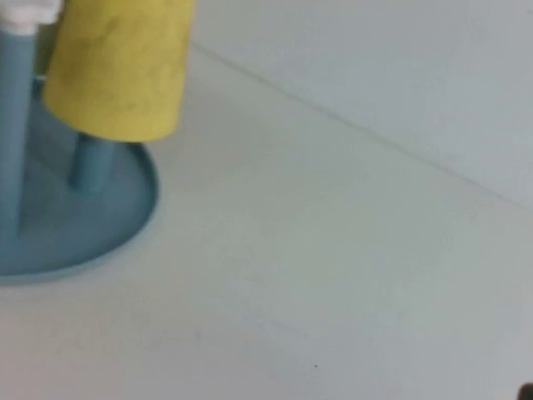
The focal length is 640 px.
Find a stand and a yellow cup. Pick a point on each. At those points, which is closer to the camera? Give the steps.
Stand: pixel (101, 218), depth: about 39.7 cm
Yellow cup: pixel (122, 61), depth: about 34.9 cm
Comparison: 34.9 < 39.7
Answer: yellow cup
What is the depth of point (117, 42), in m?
0.344
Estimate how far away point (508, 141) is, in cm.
60.8
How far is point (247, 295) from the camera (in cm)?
40.2
